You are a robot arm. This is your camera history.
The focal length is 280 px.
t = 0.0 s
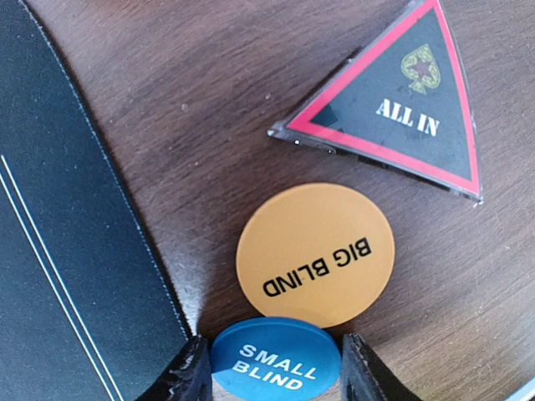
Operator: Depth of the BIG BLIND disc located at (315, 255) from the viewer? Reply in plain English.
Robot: It's 8.1 cm away.
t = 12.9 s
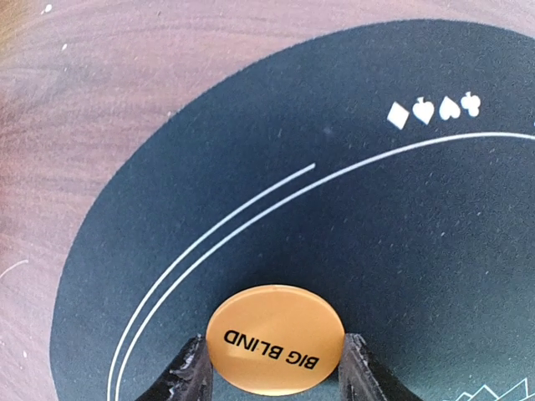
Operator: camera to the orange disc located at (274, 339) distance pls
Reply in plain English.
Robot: Estimated at 8.6 cm.
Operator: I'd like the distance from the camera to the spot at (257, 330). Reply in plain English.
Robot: The camera is 8.6 cm from the spot at (257, 330).
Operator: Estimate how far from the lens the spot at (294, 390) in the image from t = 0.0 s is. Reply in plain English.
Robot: Somewhere near 8.9 cm.
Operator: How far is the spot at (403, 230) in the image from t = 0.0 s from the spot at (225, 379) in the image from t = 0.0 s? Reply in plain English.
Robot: Approximately 8.1 cm.
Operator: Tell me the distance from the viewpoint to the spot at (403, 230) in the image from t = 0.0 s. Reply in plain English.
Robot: About 8.3 cm from the camera.
